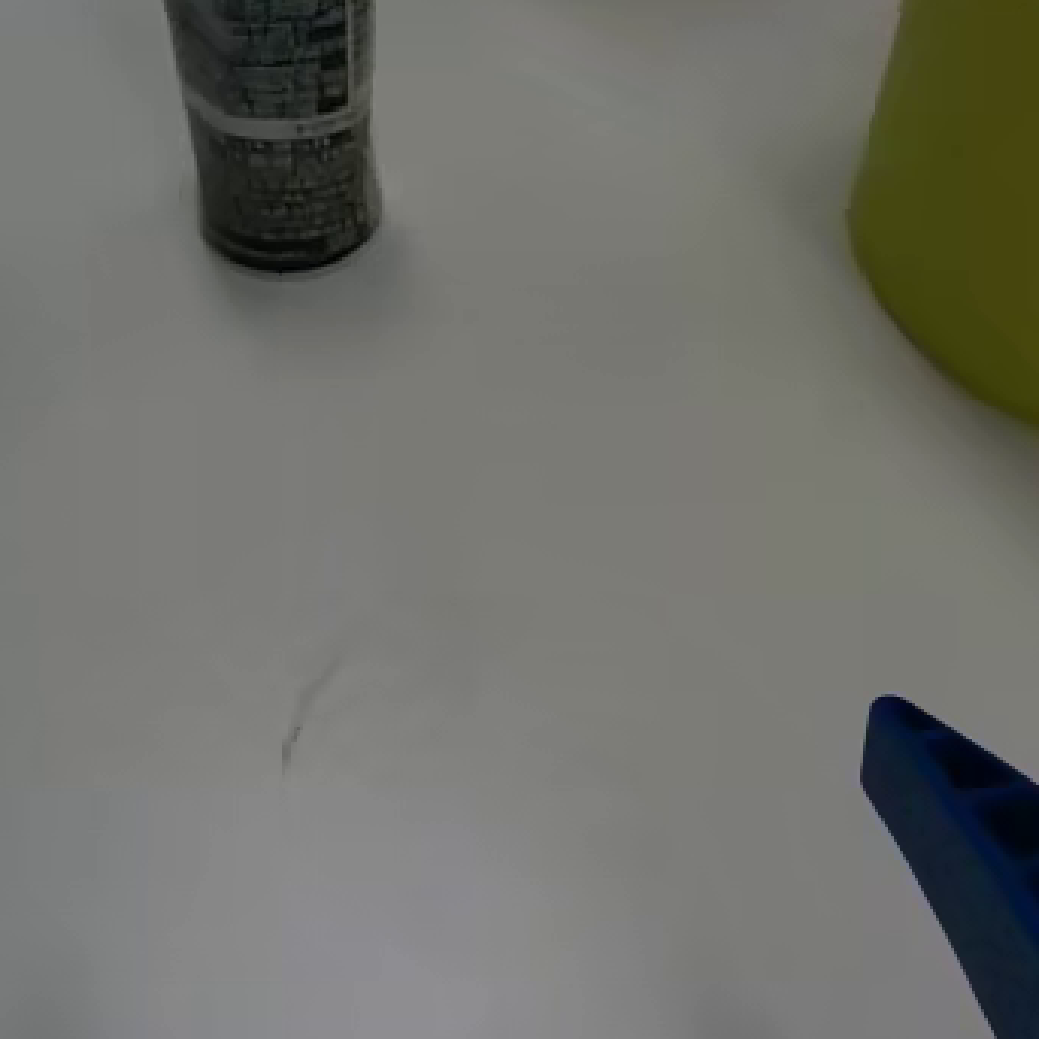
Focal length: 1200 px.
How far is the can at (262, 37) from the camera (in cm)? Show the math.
Physical size ≈ 4.7 cm
Opposite edges: (171, 37), (374, 37)
Size in pixels = 374 − 171 = 203 px
Distance from the camera = focal length × physical size ÷ size in pixels = 1200 × 4.7 ÷ 203 = 27.8 cm
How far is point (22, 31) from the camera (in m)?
0.38
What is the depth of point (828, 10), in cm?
41.2
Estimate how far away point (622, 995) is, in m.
0.21
